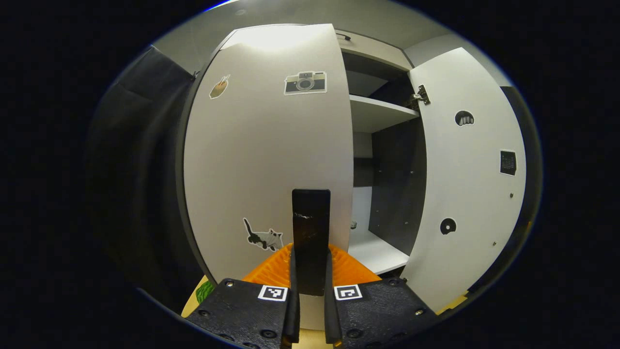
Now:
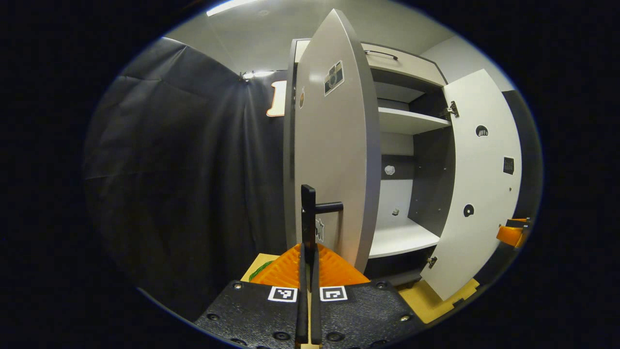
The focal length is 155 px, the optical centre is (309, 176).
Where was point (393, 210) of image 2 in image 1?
[350, 222]
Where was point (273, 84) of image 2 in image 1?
hidden
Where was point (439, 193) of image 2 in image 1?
[406, 202]
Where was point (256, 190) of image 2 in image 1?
hidden
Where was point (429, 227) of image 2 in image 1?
[395, 243]
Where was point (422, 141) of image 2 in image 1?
[382, 141]
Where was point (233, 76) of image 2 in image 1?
[185, 76]
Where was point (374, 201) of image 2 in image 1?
moved
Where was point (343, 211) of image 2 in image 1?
moved
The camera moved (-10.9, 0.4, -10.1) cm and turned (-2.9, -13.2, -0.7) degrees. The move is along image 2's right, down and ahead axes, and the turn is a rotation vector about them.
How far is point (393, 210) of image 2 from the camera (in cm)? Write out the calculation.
Match in image 1: (350, 222)
Lens distortion: too large to triangulate
Depth by eye ≈ 60.3 cm
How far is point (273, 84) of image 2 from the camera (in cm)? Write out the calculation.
Match in image 1: hidden, so can't triangulate
Depth by eye ≈ 84.6 cm
